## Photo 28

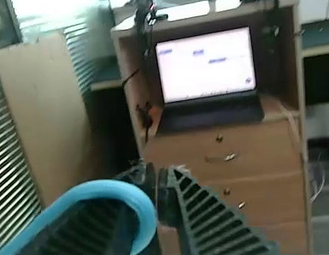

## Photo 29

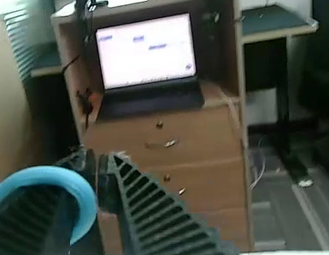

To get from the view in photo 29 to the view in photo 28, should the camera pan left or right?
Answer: left
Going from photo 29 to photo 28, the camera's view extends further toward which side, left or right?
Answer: left
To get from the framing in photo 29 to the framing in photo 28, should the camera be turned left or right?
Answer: left
